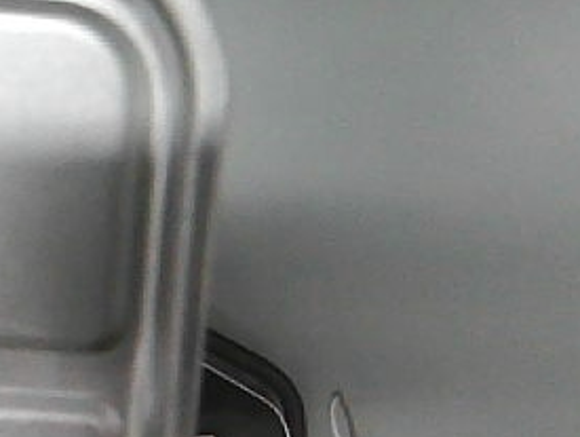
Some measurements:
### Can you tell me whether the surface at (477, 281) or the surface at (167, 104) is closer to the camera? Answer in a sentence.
Weighing the surface at (477, 281) against the surface at (167, 104) for camera distance, the nearer is the surface at (167, 104).

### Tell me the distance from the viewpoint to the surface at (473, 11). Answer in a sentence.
The estimated depth of the surface at (473, 11) from the camera is 0.979 metres.

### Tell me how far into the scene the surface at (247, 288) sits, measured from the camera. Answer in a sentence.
The distance between the camera and the surface at (247, 288) comes out to 1.019 metres.

